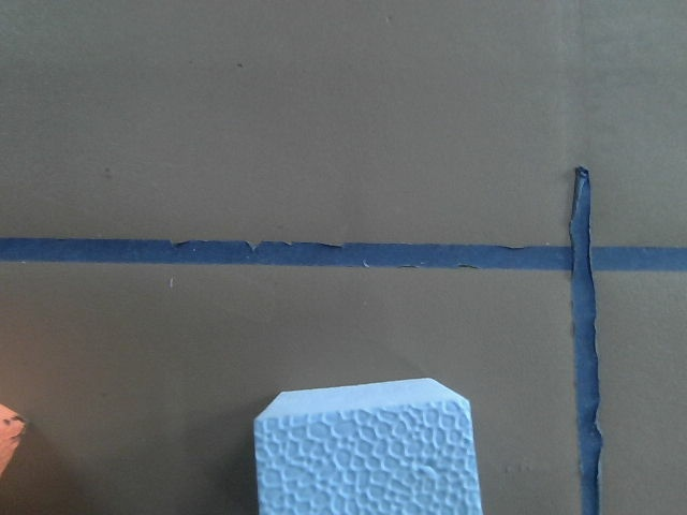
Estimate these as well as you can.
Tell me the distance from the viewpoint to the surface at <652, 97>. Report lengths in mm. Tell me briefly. Somewhere near 213 mm.
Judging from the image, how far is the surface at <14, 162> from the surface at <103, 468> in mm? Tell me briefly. Somewhere around 130 mm.
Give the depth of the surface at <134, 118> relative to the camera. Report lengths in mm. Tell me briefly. The surface at <134, 118> sits about 210 mm away.
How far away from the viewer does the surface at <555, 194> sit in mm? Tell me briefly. Around 207 mm.
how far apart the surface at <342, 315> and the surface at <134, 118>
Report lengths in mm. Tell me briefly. Somewhere around 120 mm.
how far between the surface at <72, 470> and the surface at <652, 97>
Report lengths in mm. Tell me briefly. Around 281 mm.
